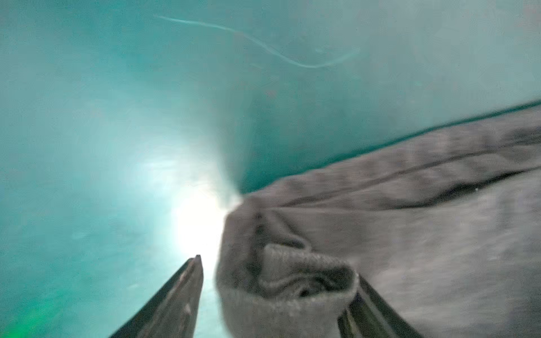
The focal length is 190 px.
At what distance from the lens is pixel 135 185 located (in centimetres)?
12.0

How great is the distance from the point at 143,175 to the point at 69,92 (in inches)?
2.29

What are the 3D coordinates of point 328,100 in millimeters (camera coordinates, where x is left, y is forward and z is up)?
(-35, 112, 36)

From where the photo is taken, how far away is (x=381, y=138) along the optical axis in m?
0.118

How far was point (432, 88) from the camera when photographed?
0.112 m

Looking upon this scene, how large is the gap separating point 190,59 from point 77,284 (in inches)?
6.58

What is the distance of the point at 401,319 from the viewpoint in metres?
0.062

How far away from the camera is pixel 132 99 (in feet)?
0.360

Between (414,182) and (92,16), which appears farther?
(414,182)

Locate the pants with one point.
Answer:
(286,286)

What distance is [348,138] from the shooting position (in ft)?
0.385

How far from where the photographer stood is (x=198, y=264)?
3.73 inches

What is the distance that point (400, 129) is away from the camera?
11.7 cm

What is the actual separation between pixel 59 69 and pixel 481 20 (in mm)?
239

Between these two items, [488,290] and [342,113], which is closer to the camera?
[342,113]

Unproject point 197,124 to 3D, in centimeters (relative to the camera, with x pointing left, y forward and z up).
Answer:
(4.3, 11.4, 2.3)

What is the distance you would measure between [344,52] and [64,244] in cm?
21.4
